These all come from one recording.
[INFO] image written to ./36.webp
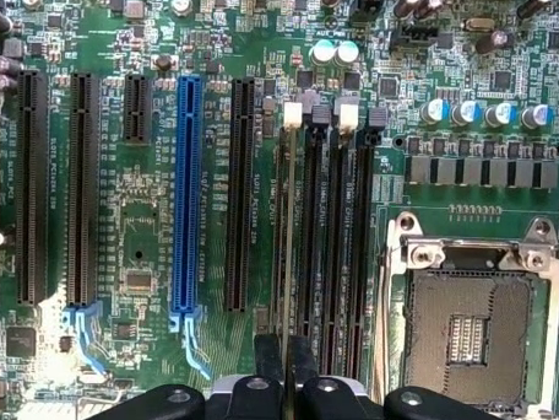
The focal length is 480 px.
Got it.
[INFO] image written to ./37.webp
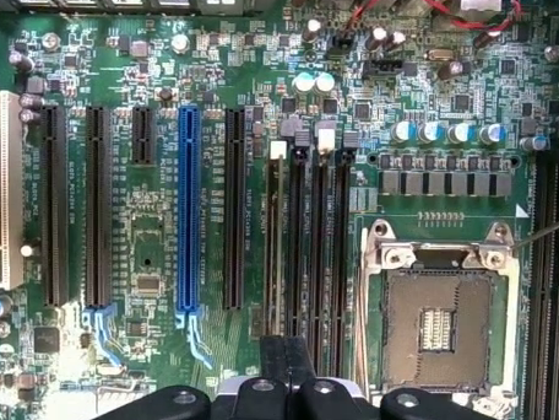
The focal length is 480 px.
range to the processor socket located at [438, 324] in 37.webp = 22.9 centimetres.
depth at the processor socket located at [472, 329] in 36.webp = 20.2 centimetres.
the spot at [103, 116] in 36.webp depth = 18.4 centimetres.
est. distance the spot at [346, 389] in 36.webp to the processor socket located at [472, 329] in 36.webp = 11.0 centimetres.
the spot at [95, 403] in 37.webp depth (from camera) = 21.6 centimetres.
